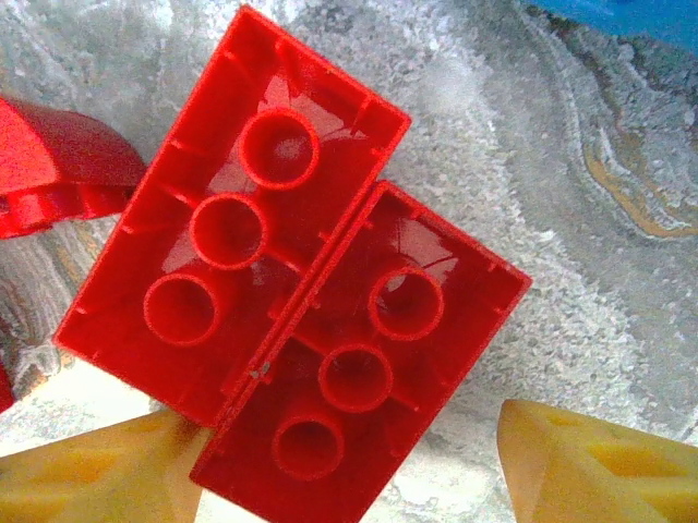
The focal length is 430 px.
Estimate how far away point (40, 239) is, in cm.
9.0
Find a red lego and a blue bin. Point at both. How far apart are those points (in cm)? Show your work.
Red lego: at (408, 300), depth ≈ 9.0 cm
Blue bin: at (670, 21), depth ≈ 6.4 cm
Offset in the image plane ≈ 5.7 cm
Depth offset = 9.0 - 6.4 = 2.6 cm
Total distance = √(offset in the image plane² + depth offset²) = √(5.7² + 2.6²) = 6.3 cm
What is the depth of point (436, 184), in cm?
9.2
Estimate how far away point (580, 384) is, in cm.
10.1
